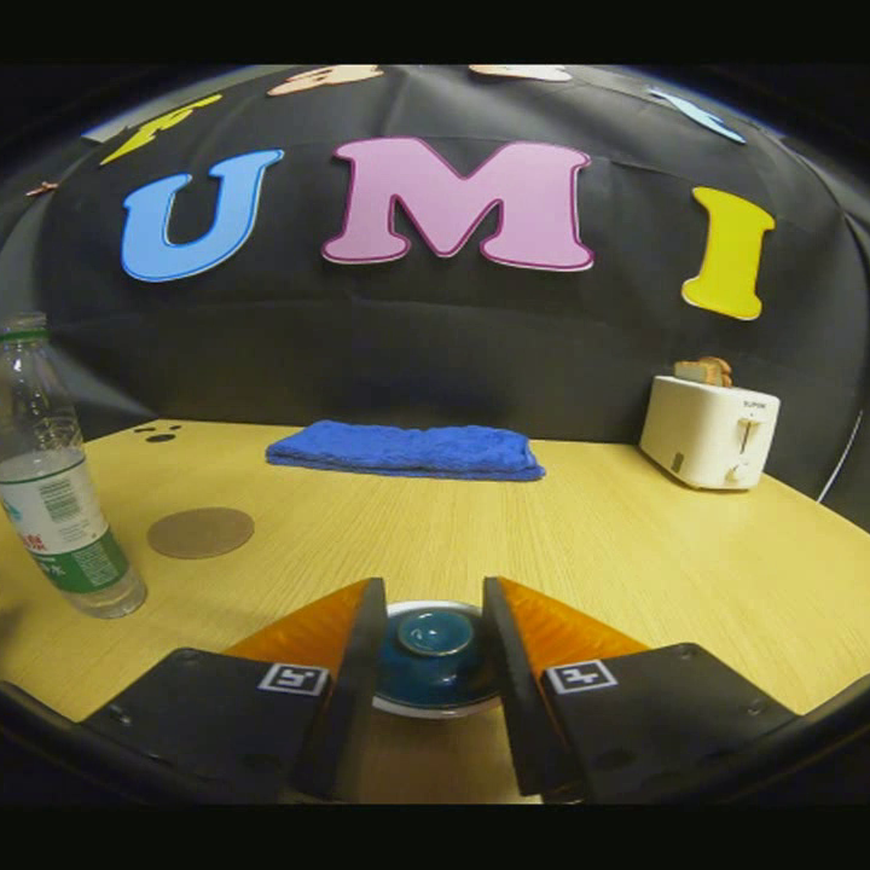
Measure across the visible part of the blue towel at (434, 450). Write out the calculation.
Actual size ≈ 37.3 cm
Endpoints: (271, 445), (532, 454)
Apparent size = sqrt((532 - 271)^2 + (454 - 445)^2) = 261 px
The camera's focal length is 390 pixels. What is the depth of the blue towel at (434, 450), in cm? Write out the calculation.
Distance from the camera = focal length * actual size / apparent size = 390 * 37.3 / 261 = 55.7 cm
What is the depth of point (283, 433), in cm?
64.1
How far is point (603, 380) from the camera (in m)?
0.58
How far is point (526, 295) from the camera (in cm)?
53.3
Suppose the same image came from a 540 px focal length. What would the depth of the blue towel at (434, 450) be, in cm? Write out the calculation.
Distance from the camera = focal length * actual size / apparent size = 540 * 37.3 / 261 = 77.2 cm
